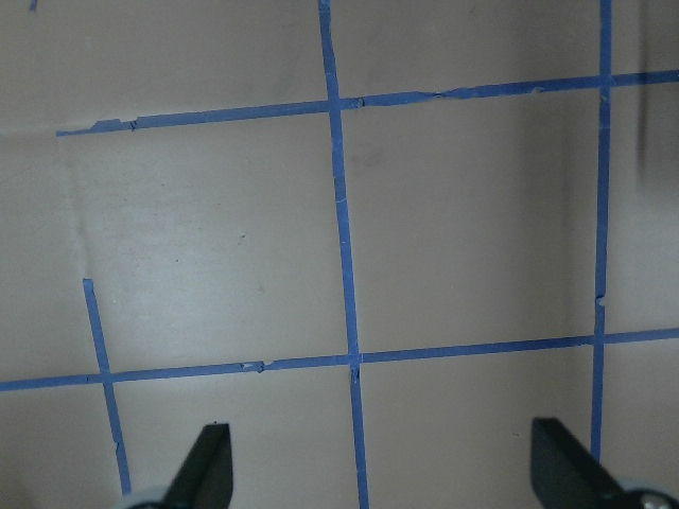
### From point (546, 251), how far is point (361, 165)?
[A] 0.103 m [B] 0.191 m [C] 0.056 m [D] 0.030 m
B

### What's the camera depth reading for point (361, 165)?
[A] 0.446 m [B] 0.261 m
A

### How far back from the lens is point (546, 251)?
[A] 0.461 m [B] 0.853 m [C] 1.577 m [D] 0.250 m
A

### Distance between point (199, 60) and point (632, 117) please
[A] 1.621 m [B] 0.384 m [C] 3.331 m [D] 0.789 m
B

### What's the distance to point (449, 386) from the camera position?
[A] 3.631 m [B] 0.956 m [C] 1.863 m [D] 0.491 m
D

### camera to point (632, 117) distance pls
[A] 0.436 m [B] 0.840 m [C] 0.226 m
A

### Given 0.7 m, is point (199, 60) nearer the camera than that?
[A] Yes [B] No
A

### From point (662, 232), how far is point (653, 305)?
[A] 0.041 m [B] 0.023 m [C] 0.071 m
C

